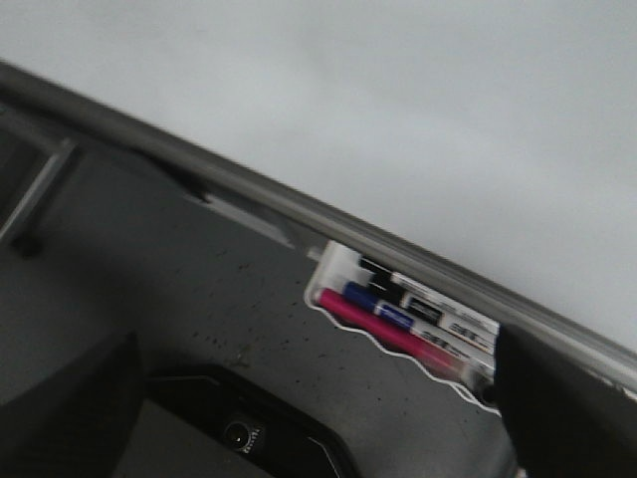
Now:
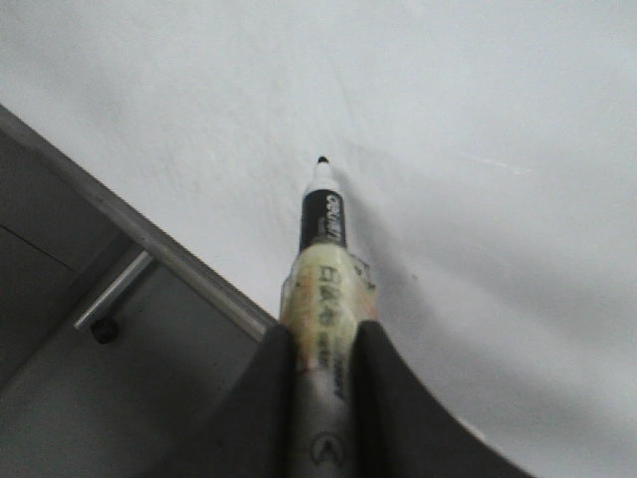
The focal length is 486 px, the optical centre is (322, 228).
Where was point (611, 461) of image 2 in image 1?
[358, 132]
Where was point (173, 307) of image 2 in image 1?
[93, 212]
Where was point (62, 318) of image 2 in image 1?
out of view
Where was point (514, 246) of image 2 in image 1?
out of view
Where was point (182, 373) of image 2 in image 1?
[114, 272]
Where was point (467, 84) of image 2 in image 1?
out of view
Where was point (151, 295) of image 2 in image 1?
[68, 204]
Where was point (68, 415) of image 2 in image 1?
[7, 328]
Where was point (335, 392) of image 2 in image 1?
on the gripper
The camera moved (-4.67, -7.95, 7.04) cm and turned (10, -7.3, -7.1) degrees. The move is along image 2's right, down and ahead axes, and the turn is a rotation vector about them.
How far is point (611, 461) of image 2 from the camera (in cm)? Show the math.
Same point in image 1: (358, 132)
Lens distortion: small
With the camera's turn undone = (358, 132) rotated by (-10, 7.3, 7.1) degrees = (426, 226)
Disparity in y = 226 - 461 = -235 px
Pixels from centre = 226 - 228 = -2 px
Depth = (focal length × move down - pixels from centre × move ahead) / disparity = (486 × (-7.95) - (-2) × 7.04) / (-235) = (-3863.7 - (-14.08)) / (-235) = -3849.62 / (-235) = 16.4 cm
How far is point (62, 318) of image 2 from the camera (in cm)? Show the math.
Same point in image 1: out of view, so can't triangulate
Estimated depth ≈ 131.9 cm
